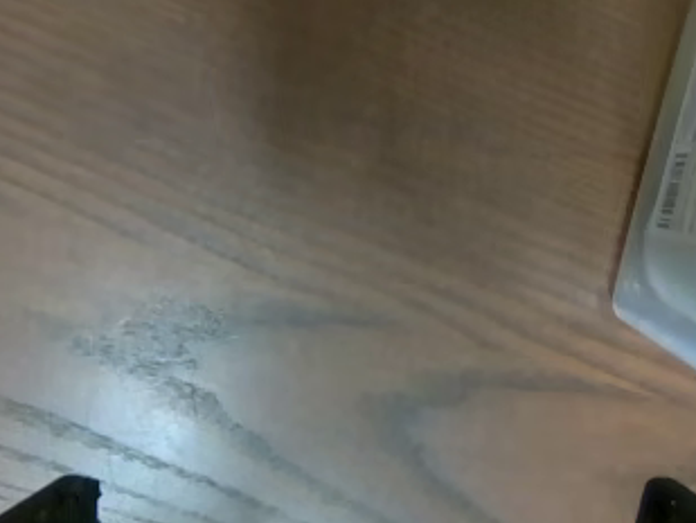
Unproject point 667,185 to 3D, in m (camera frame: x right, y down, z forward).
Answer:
(0.108, -0.025, 0.244)

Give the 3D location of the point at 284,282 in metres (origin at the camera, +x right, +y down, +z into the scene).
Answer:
(-0.023, 0.008, 0.265)

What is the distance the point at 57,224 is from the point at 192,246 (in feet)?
0.153

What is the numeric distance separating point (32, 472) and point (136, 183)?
111 mm

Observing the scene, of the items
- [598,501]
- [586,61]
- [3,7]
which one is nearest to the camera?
[3,7]

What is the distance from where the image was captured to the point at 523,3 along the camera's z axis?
10.22 inches

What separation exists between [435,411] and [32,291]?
152 mm

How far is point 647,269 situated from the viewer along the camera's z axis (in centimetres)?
24.6

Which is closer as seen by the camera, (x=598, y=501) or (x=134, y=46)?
(x=134, y=46)

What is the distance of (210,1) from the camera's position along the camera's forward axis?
250 mm

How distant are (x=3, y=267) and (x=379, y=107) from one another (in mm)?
143

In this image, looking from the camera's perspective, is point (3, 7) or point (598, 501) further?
point (598, 501)

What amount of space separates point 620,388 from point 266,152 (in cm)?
16.2

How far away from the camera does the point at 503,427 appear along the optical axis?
280mm

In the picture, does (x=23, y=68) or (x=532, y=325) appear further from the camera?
(x=532, y=325)

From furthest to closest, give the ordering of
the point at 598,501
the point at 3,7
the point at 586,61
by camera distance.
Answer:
the point at 598,501, the point at 586,61, the point at 3,7

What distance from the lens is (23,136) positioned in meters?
0.249

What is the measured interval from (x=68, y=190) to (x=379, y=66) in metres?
0.116

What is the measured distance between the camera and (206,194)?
25.8 centimetres

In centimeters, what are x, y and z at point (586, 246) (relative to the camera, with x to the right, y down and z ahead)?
(9.0, -0.6, 27.4)

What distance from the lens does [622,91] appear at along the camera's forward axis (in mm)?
267

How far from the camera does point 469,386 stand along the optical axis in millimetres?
277

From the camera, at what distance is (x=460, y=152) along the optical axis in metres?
0.265
